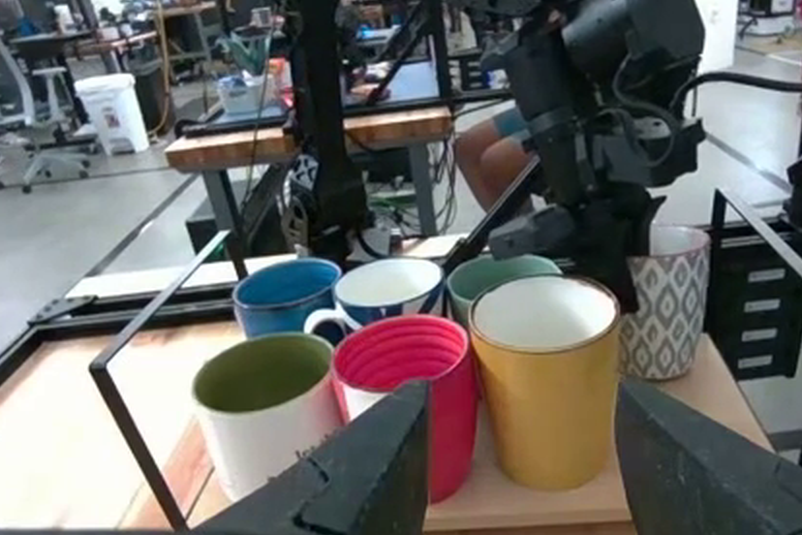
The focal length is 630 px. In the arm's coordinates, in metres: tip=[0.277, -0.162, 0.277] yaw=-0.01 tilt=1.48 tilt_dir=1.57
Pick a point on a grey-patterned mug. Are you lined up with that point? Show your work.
Grey-patterned mug: pixel (661, 330)
Where the gripper would land if it went straight down: below the image
Error right in the image ≈ 0.118 m
Error up in the image ≈ 0.330 m
Image right, in the arm's axes = (cos(yaw), sin(yaw)) = (cos(-0.01), sin(-0.01)) = (1.000, -0.010)
Image up, in the arm's axes = (-sin(yaw), cos(yaw)) = (0.010, 1.000)
Move = error right * image right + error up * image up = 0.118 * (1.000, -0.010) + 0.330 * (0.010, 1.000) = (0.121, 0.329) m
Goal = tip + move = (0.277, -0.162) + (0.121, 0.329) = (0.398, 0.167) m
Length of the move = sqrt(0.121^2 + 0.329^2) = 0.351 m
Lined up (within 0.02 m)? 0.351 >= 0.02, so no
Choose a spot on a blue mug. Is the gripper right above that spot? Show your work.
Blue mug: pixel (274, 311)
Where the gripper would land if it went straight down: below the image
Error right in the image ≈ -0.170 m
Error up in the image ≈ 0.326 m
Image right, in the arm's axes = (cos(yaw), sin(yaw)) = (cos(-0.01), sin(-0.01)) = (1.000, -0.010)
Image up, in the arm's axes = (-sin(yaw), cos(yaw)) = (0.010, 1.000)
Move = error right * image right + error up * image up = -0.170 * (1.000, -0.010) + 0.326 * (0.010, 1.000) = (-0.167, 0.328) m
Goal = tip + move = (0.277, -0.162) + (-0.167, 0.328) = (0.110, 0.166) m
Length of the move = sqrt((-0.167)^2 + 0.328^2) = 0.368 m
Lined up (within 0.02 m)? 0.368 >= 0.02, so no
